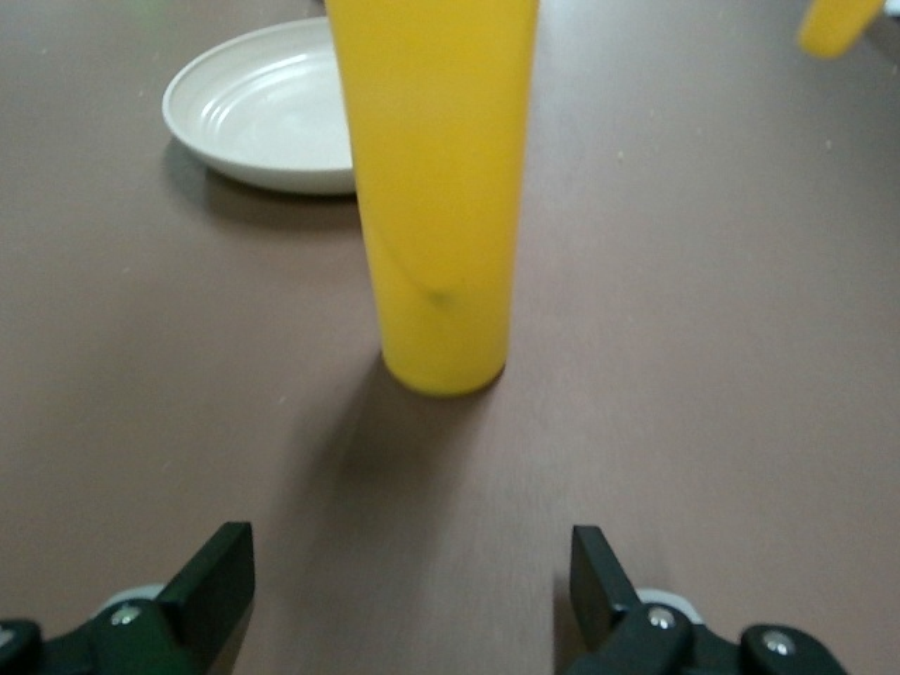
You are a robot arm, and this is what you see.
**Compute the lateral displacement of the yellow bottle at pixel column 436, row 71 from the center of the fingertips. (in centimeters)**
Measured left/right from the fingertips, the yellow bottle at pixel column 436, row 71 sits 0.7 cm right.

**How much approach distance remains between the fingertips and the cream plate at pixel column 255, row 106 (centimeters)?**
In the gripper's forward direction, the gap from the tips to the cream plate measures 18.5 cm.

**State the up/down offset of the cream plate from the gripper's pointing line in the gripper frame. (in centimeters)**
The TCP, moving up or down in the tool frame to center on the cream plate, needs to go 18.0 cm up.

**Camera view: the cream plate left or right of the gripper?**
With the gripper as reference, the cream plate sits to the left.

**Find the distance between the yellow bottle at pixel column 436, row 71 and the camera. (in centimeters)**
The yellow bottle at pixel column 436, row 71 is at a depth of 10.8 cm.

